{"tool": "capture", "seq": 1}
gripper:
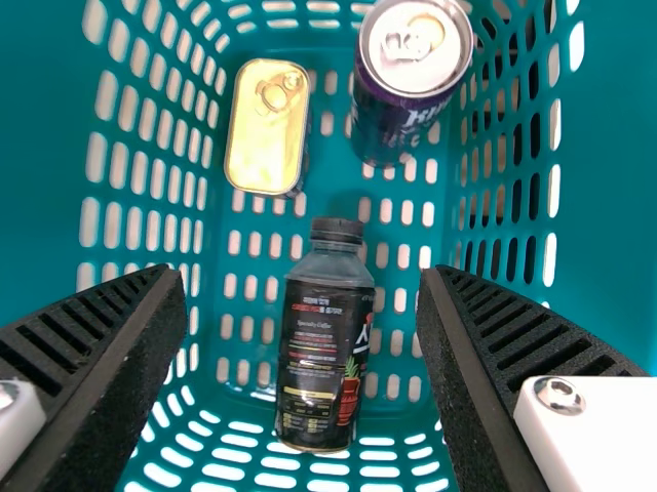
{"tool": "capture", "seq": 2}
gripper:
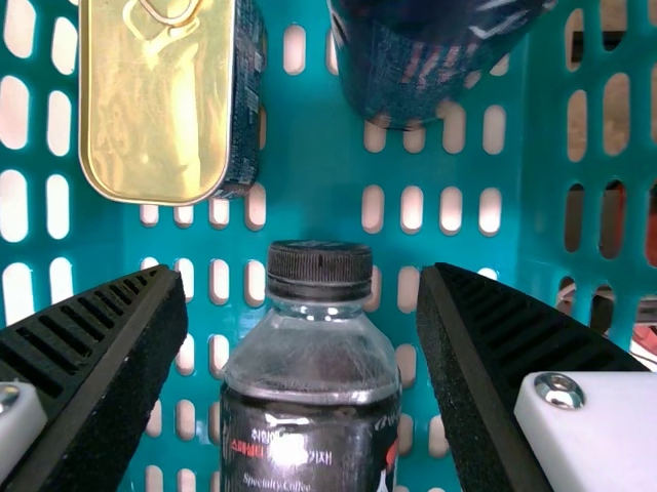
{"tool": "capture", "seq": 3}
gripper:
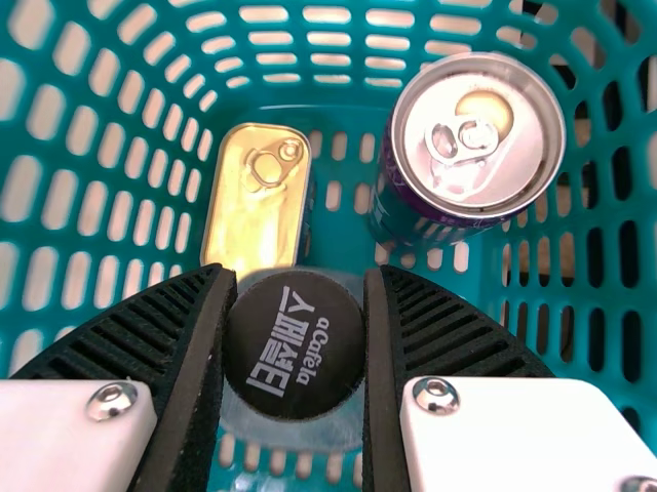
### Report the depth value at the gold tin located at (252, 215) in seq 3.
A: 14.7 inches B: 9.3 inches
B: 9.3 inches

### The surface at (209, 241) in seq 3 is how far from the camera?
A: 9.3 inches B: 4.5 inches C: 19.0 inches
A: 9.3 inches

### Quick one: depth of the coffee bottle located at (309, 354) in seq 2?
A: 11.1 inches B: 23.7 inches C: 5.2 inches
C: 5.2 inches

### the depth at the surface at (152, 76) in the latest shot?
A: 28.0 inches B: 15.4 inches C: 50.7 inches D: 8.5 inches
D: 8.5 inches

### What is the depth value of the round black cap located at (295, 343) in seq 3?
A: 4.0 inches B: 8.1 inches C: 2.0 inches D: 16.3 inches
A: 4.0 inches

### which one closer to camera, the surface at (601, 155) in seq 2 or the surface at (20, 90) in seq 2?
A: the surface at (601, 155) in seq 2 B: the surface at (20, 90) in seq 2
A: the surface at (601, 155) in seq 2

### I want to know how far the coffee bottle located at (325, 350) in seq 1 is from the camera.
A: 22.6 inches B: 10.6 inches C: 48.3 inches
B: 10.6 inches

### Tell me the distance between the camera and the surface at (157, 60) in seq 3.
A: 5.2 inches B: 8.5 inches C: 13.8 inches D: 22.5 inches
B: 8.5 inches

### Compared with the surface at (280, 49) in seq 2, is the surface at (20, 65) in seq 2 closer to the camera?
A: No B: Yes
B: Yes

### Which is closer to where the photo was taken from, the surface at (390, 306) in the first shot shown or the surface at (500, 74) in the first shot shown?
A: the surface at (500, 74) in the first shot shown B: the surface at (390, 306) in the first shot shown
A: the surface at (500, 74) in the first shot shown

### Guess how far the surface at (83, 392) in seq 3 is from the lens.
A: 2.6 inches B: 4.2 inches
A: 2.6 inches

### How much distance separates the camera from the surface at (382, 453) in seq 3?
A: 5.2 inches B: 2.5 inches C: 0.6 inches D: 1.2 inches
B: 2.5 inches

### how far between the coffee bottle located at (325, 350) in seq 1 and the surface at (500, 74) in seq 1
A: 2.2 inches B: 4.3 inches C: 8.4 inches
C: 8.4 inches

